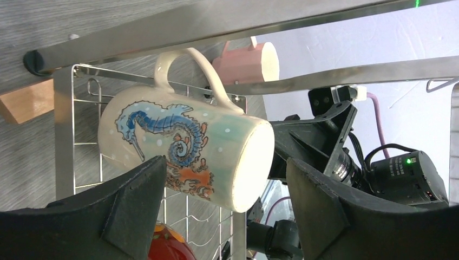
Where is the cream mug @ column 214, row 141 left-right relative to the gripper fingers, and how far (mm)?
8 mm to the left
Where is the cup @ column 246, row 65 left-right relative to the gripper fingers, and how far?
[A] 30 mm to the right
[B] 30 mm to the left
[A] 30 mm to the right
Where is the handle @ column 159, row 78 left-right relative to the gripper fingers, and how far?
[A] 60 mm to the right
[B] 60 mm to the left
[B] 60 mm to the left
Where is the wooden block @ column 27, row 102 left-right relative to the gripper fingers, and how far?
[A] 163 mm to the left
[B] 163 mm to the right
[A] 163 mm to the left
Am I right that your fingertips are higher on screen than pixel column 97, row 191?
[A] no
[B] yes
[B] yes
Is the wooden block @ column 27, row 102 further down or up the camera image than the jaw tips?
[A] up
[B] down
[A] up
